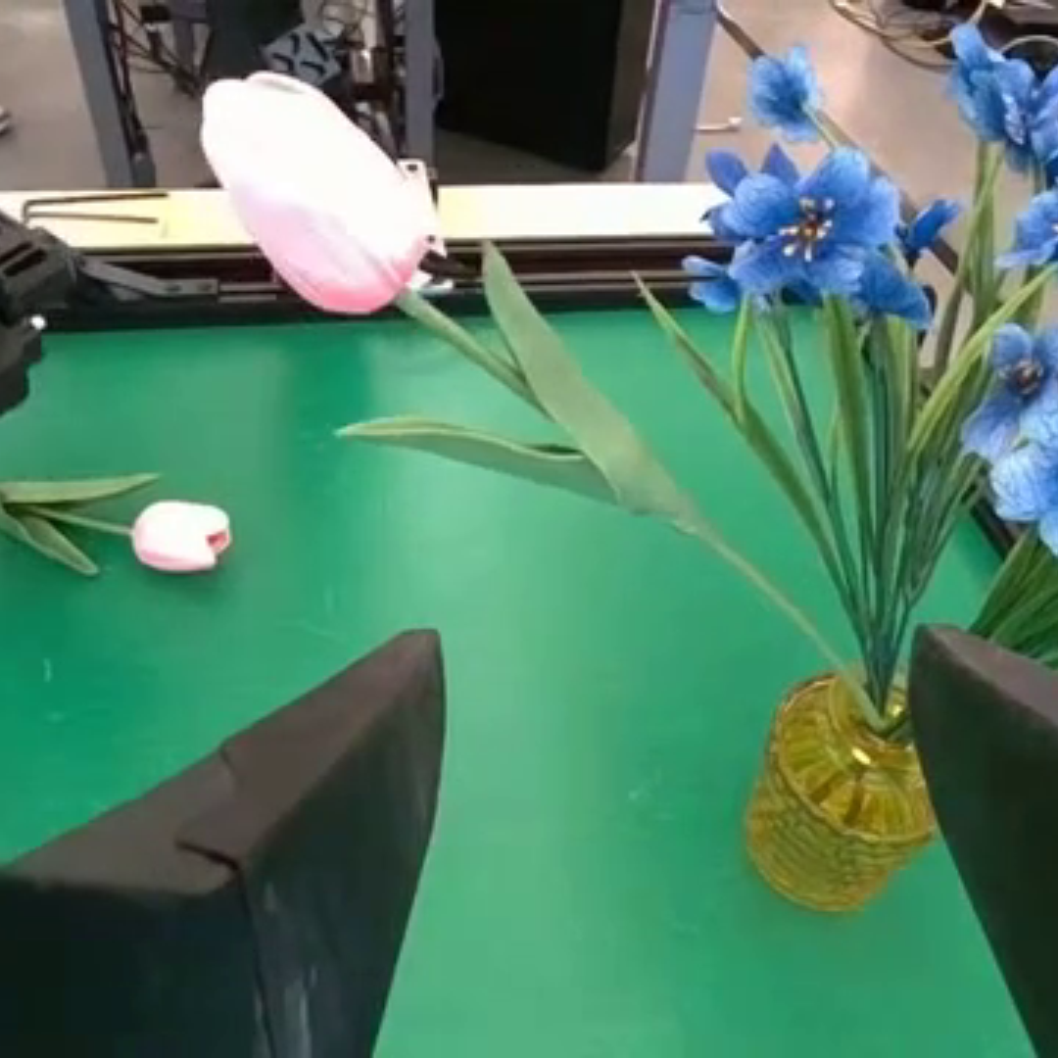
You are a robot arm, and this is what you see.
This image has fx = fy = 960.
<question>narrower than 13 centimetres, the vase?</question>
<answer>yes</answer>
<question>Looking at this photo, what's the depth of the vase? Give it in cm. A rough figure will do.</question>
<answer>33</answer>
